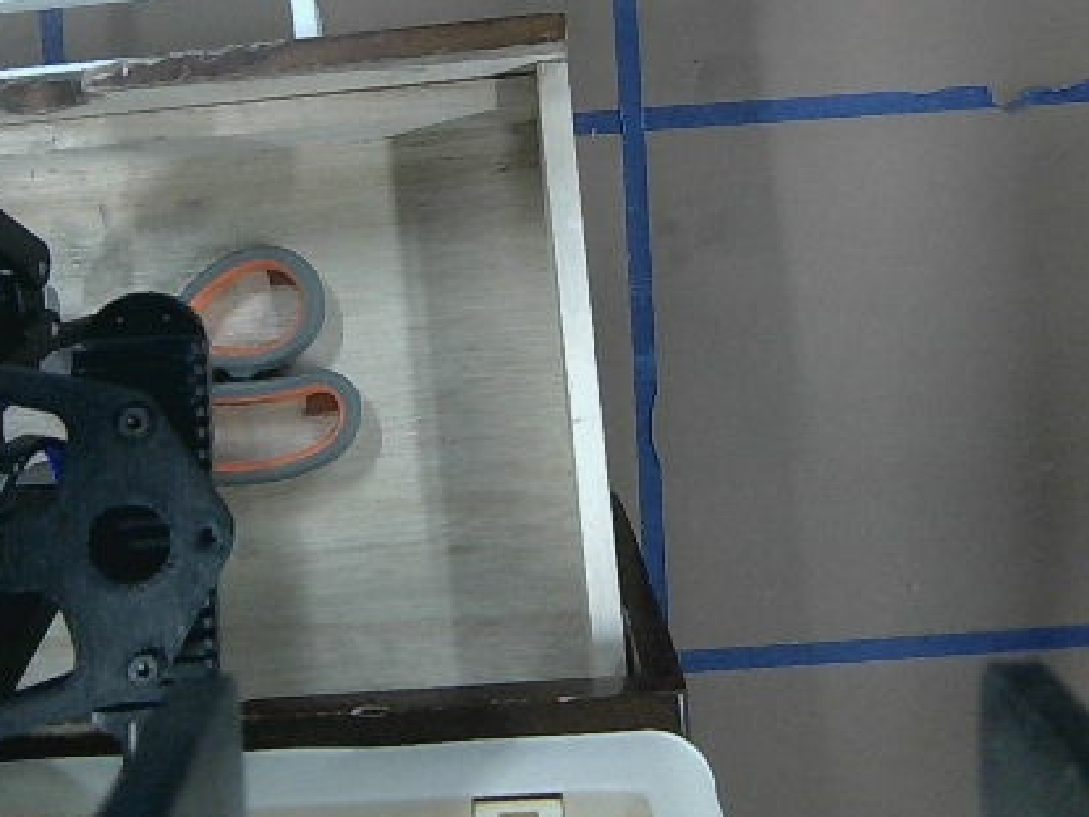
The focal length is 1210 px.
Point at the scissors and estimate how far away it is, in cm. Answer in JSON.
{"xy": [257, 302], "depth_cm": 41.6}
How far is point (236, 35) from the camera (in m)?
0.52
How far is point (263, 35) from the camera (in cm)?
52.1
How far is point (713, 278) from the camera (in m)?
0.53
